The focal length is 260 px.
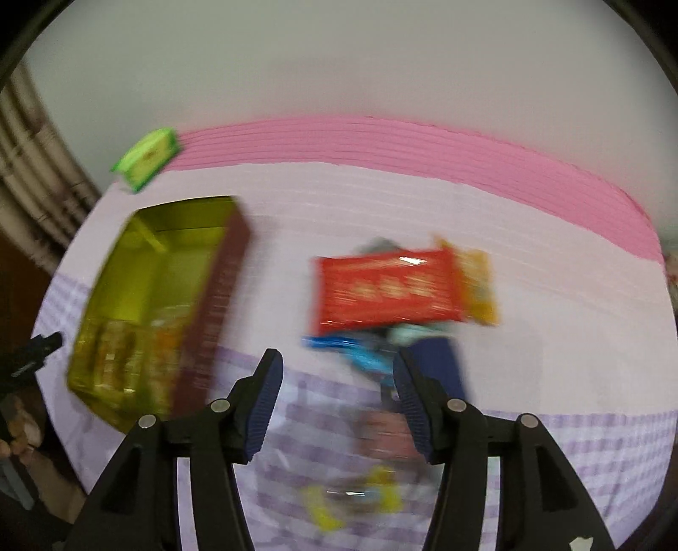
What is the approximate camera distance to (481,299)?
17.8cm

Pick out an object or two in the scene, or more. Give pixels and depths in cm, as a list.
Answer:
- tray (140, 271): 25.9 cm
- red pack (386, 288): 17.6 cm
- blurred small wrapped snack (382, 428): 14.6 cm

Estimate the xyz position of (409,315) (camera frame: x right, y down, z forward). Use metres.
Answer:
(0.048, 0.018, 0.166)

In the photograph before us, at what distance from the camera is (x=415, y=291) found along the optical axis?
0.17 m

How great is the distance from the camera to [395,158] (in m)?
0.30

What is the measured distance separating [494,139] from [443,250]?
294 mm

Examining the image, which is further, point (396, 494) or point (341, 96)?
point (341, 96)

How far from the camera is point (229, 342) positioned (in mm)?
209

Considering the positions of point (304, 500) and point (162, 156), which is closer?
point (304, 500)

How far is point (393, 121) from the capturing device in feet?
1.12

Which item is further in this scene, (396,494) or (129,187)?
(129,187)

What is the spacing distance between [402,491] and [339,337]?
12.6cm

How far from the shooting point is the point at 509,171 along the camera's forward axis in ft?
0.91

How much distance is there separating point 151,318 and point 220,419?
0.743 ft

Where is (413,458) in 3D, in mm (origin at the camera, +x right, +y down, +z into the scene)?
(50, 111, 140)

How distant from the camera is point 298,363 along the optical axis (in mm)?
195

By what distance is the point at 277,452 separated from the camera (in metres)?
0.16

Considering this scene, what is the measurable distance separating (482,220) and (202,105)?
0.54 m
